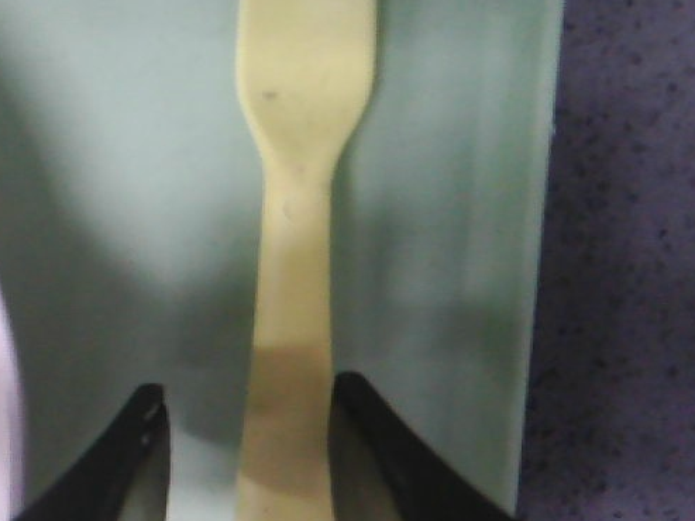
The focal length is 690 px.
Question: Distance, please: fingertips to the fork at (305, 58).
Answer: 6.7 centimeters

